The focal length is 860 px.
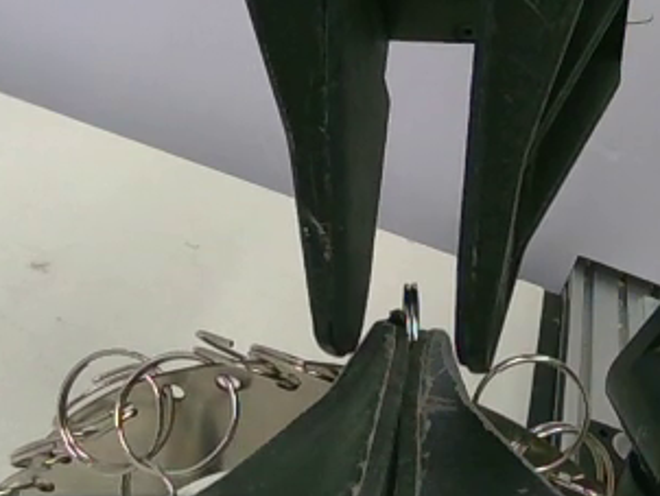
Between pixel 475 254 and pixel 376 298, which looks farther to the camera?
pixel 376 298

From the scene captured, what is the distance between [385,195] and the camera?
72.7 centimetres

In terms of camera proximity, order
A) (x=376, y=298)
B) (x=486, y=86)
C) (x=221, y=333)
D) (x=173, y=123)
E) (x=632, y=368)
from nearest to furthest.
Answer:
(x=486, y=86)
(x=632, y=368)
(x=221, y=333)
(x=376, y=298)
(x=173, y=123)

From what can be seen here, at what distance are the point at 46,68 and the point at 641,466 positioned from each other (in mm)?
591

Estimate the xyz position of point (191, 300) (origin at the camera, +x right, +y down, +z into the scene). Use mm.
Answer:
(-86, 33, 559)

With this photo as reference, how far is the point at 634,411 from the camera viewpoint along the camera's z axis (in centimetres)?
39.4

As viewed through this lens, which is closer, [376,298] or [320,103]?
[320,103]

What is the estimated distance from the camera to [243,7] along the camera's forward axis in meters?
0.688

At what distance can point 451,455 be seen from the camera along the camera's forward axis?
8.8 cm

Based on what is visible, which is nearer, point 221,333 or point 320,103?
point 320,103

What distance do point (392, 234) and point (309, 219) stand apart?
1.747 ft

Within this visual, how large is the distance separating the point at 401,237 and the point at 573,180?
0.156 metres

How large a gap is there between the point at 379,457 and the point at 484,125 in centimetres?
6.9

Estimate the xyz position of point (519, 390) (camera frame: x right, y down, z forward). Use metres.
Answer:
(0.126, 0.094, 0.562)

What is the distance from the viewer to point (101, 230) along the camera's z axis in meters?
0.600

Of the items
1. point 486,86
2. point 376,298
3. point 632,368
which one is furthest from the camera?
point 376,298

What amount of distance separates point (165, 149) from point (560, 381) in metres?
0.397

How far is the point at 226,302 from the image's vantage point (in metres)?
0.565

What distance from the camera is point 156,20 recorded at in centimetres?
71.5

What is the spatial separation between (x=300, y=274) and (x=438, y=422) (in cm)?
51.3

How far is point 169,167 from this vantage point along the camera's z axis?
0.686 m

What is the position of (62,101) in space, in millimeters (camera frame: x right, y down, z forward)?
(-229, -127, 774)

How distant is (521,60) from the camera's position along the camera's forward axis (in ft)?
0.441
